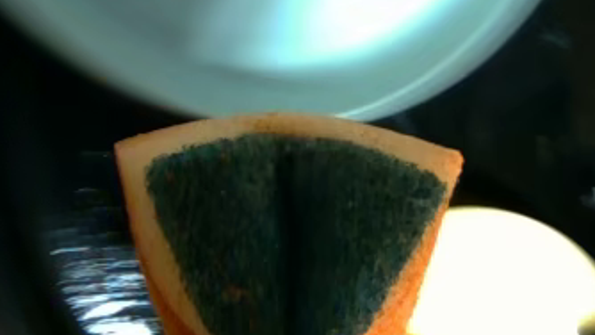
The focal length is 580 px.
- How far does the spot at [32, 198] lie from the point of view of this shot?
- Maybe 0.152 m.
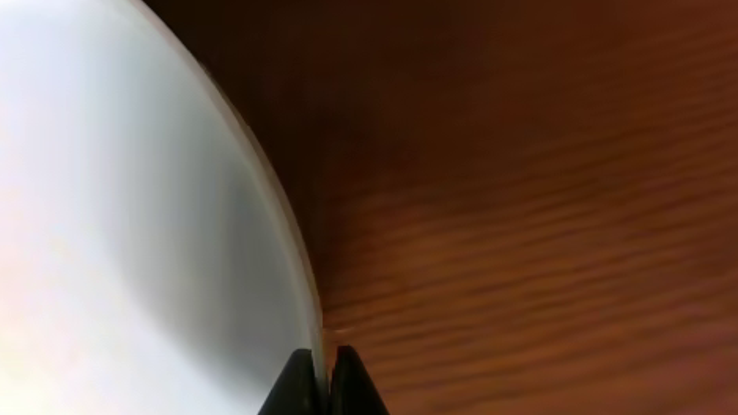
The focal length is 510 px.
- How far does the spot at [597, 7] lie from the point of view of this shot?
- Maybe 0.160 m.
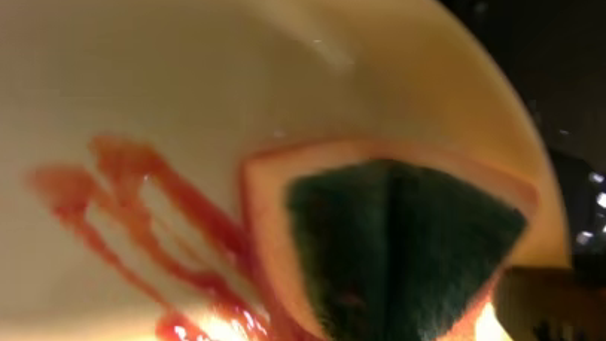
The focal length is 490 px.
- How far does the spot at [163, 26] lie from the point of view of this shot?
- Maybe 0.092 m.
